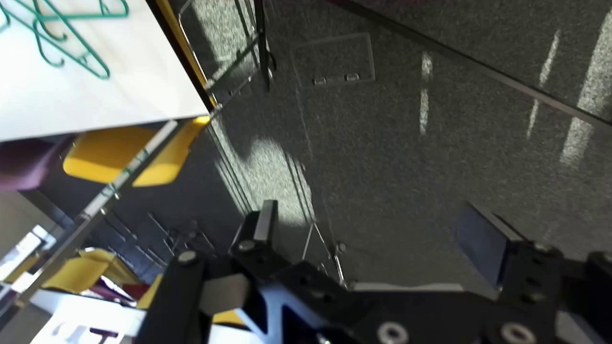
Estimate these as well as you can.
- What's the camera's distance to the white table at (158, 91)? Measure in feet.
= 2.5
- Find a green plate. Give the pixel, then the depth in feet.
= No green plate in this image.
